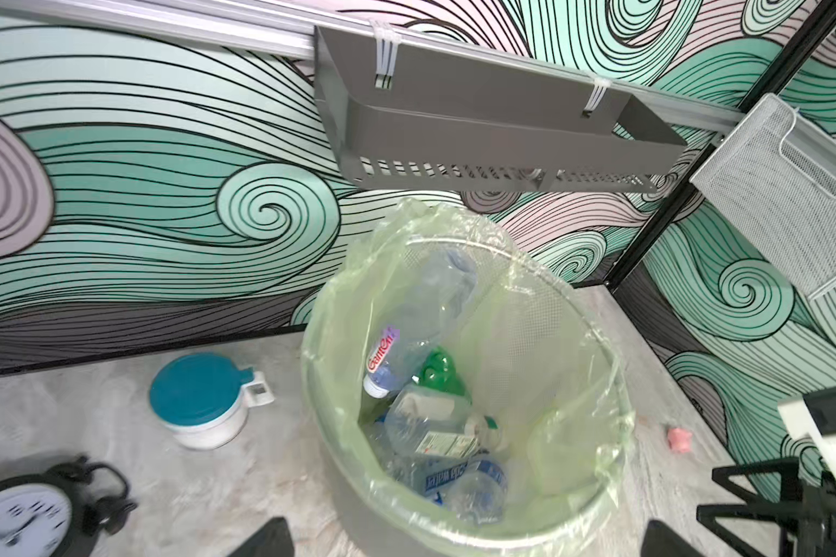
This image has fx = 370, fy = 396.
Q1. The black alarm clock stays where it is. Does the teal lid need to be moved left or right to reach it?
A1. Left

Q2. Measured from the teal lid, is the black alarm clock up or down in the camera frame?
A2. Down

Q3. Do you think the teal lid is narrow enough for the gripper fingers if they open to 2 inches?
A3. No

